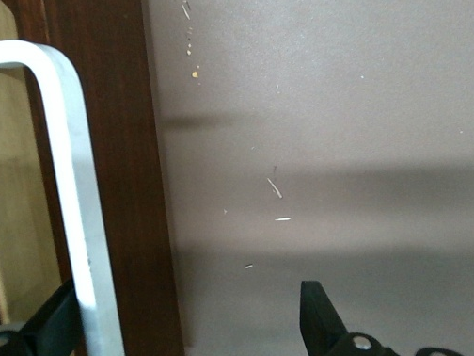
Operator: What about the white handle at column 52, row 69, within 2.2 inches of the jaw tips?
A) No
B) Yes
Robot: A)
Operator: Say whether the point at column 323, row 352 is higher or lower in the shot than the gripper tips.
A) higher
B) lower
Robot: B)
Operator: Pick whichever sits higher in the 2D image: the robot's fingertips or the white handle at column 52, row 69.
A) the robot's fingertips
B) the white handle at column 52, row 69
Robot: B)
